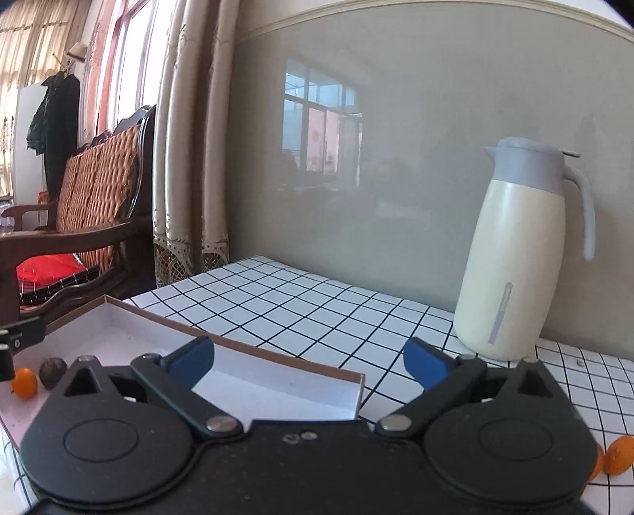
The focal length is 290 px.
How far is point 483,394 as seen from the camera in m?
0.076

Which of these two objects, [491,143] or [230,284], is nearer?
[491,143]

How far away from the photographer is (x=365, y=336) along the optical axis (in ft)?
1.216

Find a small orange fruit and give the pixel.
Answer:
[25,382]

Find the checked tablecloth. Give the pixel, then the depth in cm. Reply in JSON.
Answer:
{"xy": [317, 301], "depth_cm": 45.8}

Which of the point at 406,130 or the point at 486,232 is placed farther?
the point at 406,130

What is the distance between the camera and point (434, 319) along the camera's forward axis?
1.356ft

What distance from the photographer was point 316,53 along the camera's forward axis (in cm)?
47.5

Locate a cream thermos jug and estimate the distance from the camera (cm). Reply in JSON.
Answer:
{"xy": [519, 254], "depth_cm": 27.1}

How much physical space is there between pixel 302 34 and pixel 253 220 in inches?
17.35

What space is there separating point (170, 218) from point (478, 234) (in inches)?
23.34

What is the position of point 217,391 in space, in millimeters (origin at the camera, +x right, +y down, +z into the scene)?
(-87, 115, 254)

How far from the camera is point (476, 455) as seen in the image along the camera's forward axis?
4.2 cm

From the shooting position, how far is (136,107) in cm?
110.8

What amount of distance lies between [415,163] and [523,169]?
0.201 m

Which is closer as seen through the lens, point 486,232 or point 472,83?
point 486,232

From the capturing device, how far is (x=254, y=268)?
581 millimetres

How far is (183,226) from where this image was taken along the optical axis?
61.6 cm

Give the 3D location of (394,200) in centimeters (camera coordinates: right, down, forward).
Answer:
(14.2, -11.6, 47.1)

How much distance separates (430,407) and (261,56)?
0.728 meters
